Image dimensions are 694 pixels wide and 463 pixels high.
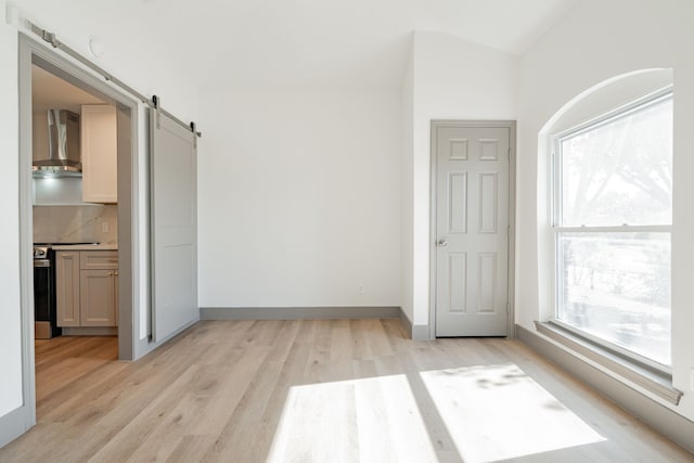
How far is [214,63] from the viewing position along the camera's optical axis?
3926mm

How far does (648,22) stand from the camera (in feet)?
6.76

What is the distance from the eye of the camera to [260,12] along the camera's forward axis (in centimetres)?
321

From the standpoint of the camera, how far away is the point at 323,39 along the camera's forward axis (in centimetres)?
357

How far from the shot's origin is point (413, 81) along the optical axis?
3.60 meters

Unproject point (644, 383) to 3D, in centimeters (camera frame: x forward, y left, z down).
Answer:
(207, -174, 89)

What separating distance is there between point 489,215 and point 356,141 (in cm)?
187

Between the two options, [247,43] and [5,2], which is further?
[247,43]

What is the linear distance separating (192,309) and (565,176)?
416 centimetres

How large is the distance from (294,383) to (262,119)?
324 cm

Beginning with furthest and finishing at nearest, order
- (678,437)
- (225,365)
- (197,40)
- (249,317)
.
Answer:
1. (249,317)
2. (197,40)
3. (225,365)
4. (678,437)

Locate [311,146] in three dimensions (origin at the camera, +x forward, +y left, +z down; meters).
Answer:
(4.51, 0.45, -1.07)

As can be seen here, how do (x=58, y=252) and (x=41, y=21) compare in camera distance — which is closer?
(x=41, y=21)

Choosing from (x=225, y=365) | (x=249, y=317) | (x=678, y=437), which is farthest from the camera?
(x=249, y=317)

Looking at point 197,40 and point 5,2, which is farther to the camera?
point 197,40

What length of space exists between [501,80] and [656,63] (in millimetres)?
1710

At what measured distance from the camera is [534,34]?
10.5 feet

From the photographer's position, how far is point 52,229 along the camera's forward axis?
4.40 m

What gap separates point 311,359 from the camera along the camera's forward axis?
3.10 metres

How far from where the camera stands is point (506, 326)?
12.0 ft

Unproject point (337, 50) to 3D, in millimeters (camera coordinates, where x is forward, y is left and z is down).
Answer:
(3721, 97, -1896)

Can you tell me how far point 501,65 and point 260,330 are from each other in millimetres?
3818

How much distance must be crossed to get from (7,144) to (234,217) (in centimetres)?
266
